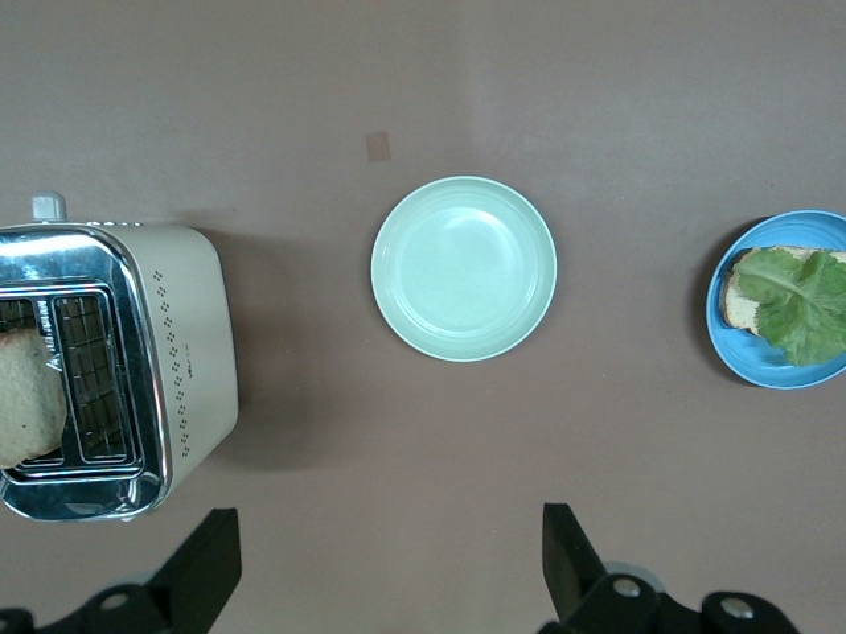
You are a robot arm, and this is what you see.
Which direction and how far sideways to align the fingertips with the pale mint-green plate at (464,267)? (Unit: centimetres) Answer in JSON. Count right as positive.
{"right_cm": 5.1}

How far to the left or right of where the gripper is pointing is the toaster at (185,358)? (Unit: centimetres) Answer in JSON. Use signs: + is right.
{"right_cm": -20.8}

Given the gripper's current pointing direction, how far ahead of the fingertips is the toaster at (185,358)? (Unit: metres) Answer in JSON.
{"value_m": 0.296}

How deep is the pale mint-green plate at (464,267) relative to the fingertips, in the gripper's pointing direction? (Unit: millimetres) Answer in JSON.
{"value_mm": 412}

